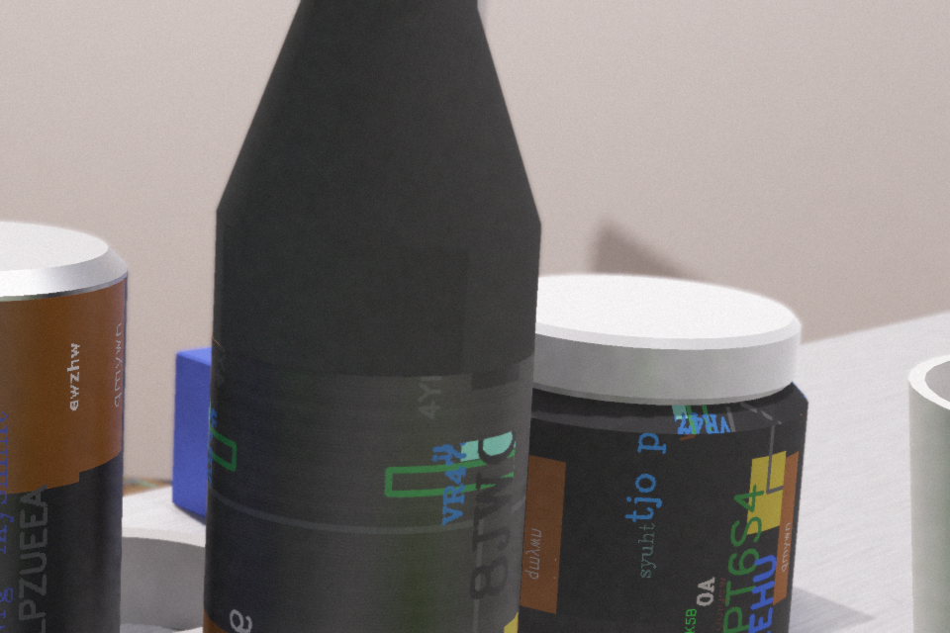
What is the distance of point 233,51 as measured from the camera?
11.082 feet

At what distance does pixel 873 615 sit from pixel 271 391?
0.289m

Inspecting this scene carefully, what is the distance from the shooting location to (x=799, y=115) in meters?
3.319

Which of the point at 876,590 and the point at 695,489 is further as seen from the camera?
the point at 876,590

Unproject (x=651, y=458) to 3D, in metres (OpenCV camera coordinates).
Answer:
(0.038, 0.031, 0.476)

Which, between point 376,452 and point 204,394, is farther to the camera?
point 204,394

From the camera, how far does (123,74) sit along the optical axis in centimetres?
340.0

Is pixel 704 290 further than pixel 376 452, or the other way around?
pixel 704 290

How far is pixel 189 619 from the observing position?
0.580m

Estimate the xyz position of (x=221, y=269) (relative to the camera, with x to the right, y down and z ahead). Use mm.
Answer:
(-46, -8, 396)

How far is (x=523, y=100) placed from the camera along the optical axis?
3.352 m

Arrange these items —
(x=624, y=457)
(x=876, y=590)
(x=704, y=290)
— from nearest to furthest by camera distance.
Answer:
(x=624, y=457) < (x=704, y=290) < (x=876, y=590)

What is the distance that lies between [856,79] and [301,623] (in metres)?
3.000

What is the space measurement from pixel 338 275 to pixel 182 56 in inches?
120.63

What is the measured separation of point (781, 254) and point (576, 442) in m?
2.923

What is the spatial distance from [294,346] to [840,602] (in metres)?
0.295

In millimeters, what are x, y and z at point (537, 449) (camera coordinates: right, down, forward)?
(14, 29, 483)

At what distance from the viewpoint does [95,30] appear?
3390 millimetres

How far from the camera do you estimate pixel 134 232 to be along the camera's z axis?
11.314 ft

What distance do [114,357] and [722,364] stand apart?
13.2 centimetres

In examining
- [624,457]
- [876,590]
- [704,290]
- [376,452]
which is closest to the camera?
[376,452]

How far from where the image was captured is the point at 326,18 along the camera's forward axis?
38.5cm

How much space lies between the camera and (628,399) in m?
0.477
